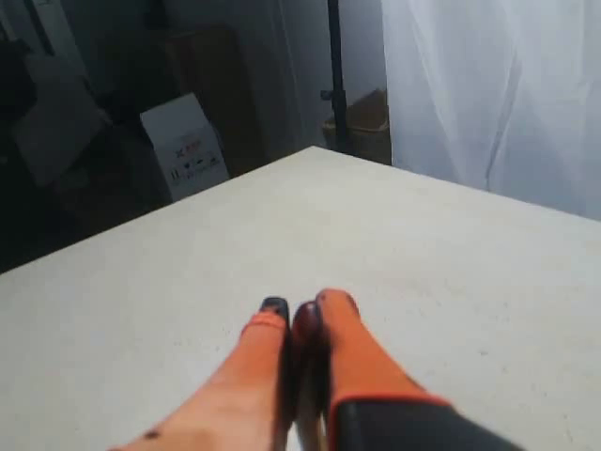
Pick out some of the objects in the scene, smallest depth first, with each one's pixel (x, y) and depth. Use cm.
white curtain: [502, 97]; 64.6 cm
black metal pole: [337, 96]; 86.2 cm
brown cardboard box: [367, 119]; 90.3 cm
white cardboard box: [188, 152]; 140.8 cm
brown cardboard box: [208, 63]; 155.6 cm

